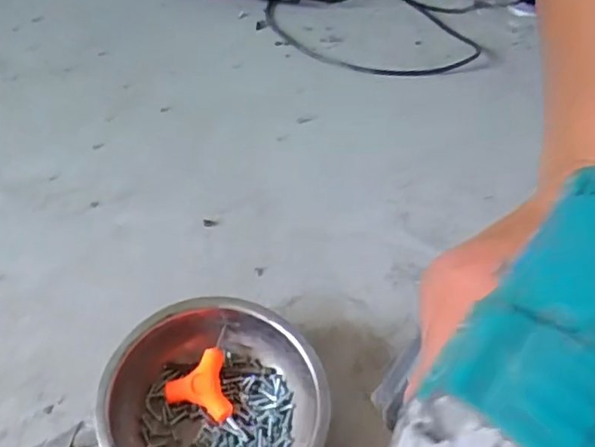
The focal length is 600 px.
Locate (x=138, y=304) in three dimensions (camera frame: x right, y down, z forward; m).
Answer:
(-0.165, 0.084, 0.613)

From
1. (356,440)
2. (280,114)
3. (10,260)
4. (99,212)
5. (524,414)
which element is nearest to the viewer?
(524,414)

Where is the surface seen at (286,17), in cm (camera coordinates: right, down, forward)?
(-1.9, -35.8, 102.4)

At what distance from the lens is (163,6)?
101.5 centimetres

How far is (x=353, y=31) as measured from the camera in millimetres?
1005

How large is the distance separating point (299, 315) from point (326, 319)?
27 millimetres

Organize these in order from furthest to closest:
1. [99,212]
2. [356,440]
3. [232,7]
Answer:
[232,7] → [99,212] → [356,440]

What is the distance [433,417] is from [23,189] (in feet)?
2.185

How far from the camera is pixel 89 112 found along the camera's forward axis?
2.613 feet

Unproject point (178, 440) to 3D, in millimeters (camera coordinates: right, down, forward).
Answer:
(-102, 183, 511)

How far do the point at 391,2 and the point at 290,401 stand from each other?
2.577ft

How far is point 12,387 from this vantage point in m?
0.532

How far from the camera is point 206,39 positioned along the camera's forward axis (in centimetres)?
93.5

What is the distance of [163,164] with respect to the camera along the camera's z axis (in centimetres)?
74.5

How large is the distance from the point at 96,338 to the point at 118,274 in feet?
0.261

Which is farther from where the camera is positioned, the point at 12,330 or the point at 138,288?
the point at 138,288

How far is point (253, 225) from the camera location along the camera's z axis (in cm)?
69.5

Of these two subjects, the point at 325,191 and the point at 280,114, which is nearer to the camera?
the point at 325,191

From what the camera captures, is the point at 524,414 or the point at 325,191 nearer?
the point at 524,414

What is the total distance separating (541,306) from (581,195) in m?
0.032

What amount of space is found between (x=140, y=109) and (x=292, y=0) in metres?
0.397

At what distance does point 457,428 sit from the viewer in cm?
14.3

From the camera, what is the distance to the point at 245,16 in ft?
3.378
